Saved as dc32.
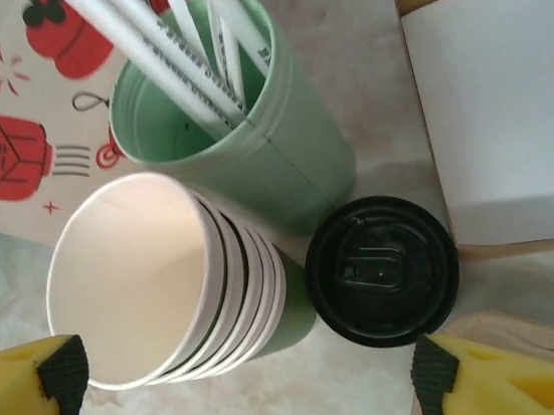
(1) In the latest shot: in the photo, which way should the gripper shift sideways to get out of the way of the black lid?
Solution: left
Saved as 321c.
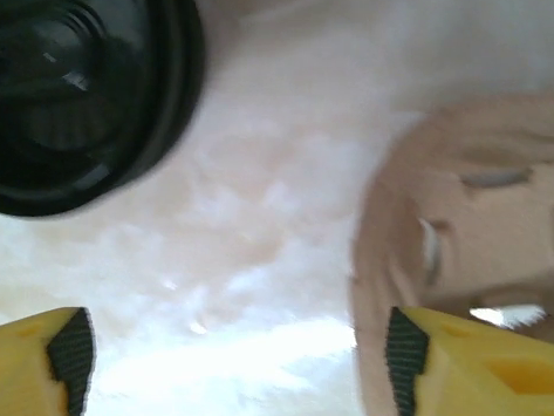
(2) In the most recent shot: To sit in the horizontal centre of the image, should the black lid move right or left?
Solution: right
